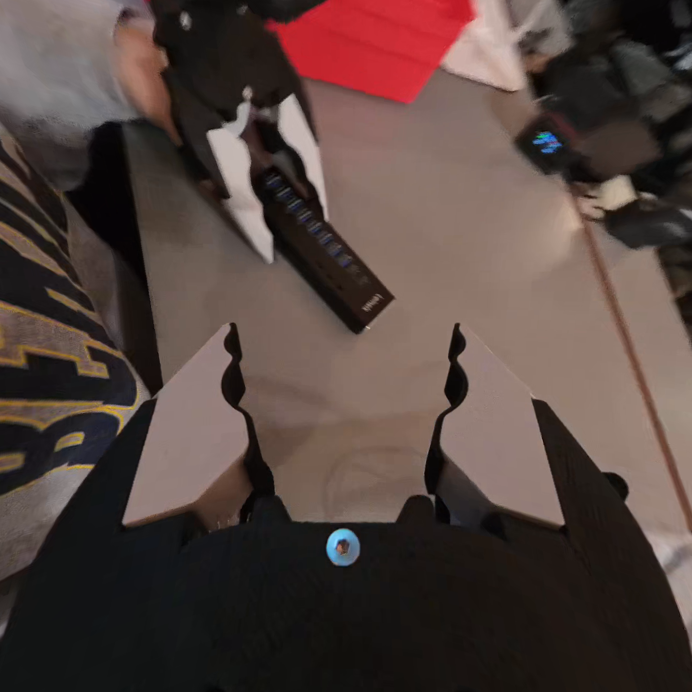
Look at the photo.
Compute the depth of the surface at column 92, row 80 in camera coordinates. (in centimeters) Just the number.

20

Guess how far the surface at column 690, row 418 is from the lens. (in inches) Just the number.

17

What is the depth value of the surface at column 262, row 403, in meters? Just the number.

0.24

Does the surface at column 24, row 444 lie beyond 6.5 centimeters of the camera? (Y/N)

Y

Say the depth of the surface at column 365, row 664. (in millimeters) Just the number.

39

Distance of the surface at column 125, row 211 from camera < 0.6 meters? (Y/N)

Y

